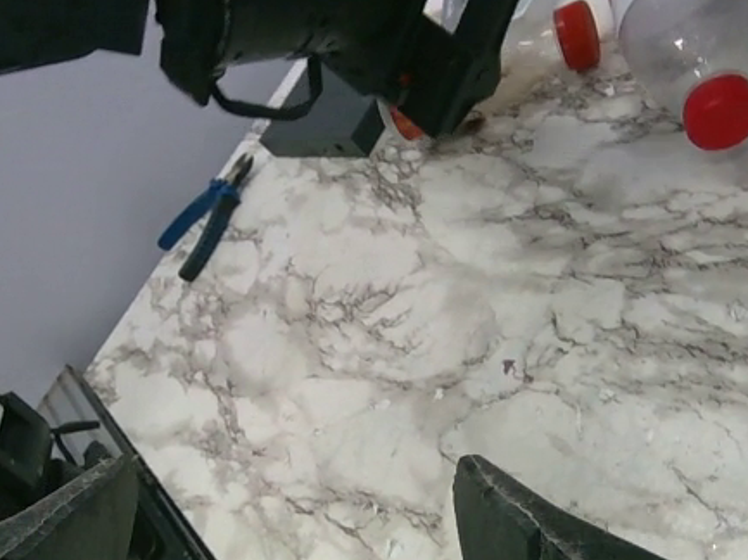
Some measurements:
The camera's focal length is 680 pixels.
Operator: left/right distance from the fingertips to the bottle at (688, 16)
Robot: 19.6 cm right.
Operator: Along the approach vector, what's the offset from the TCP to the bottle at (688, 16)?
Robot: 28.2 cm.
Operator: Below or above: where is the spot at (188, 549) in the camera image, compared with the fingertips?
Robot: Below.
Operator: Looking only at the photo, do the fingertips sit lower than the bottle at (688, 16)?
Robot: Yes.
